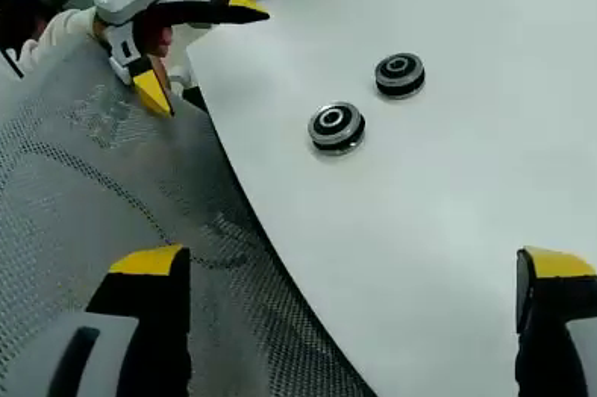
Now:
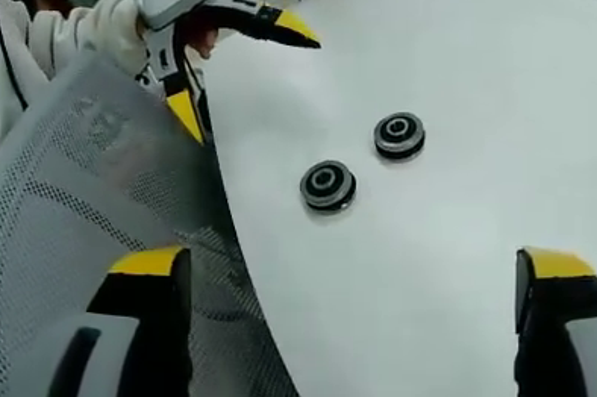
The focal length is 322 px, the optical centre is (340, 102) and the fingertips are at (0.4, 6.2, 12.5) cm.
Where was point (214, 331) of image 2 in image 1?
[225, 280]
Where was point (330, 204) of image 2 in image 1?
[339, 142]
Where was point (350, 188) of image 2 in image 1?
[359, 126]
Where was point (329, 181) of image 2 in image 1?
[337, 119]
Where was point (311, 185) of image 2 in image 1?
[319, 125]
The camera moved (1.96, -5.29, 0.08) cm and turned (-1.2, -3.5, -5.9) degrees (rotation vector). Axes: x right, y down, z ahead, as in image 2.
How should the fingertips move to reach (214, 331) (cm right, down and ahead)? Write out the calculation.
In image 1: (225, 280)
Lens distortion: too large to triangulate
Depth ≈ 16.8 cm
Right of the camera ≈ -8.7 cm
Down from the camera ≈ 15.8 cm
From the fingertips = (right, down, depth) - fingertips = (-8.7, 15.8, 16.8) - (0.4, 6.2, 12.5) = (-9.1, 9.6, 4.3) cm
Between the fingers? no
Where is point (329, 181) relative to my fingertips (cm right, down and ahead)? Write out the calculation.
In image 1: (337, 119)
Lens distortion: small
Without the rotation = (337, 119) rotated by (1.2, 3.5, 5.9) degrees = (355, 113)
Parallax in y = 113 - 181 = -68 px
Pixels from centre = 113 - 102 = 11 px
Depth = (focal length · move down - pixels from centre · move ahead) / parallax = (322 · (-5.29) - 11 · 0.08) / (-68) = (-1703.38 - 0.88) / (-68) = -1704.26 / (-68) = 25.1 cm
Right of the camera = (x - centre x) · depth / focal length = (329 - 340) · 25.1 / 322 = -0.9 cm
Down from the camera = (y - centre y) · depth / focal length = (181 - 102) · 25.1 / 322 = 6.2 cm
From the fingertips = (right, down, depth) - fingertips = (-0.9, 6.2, 25.1) - (0.4, 6.2, 12.5) = (-1.3, 0.0, 12.6) cm
Between the fingers? no
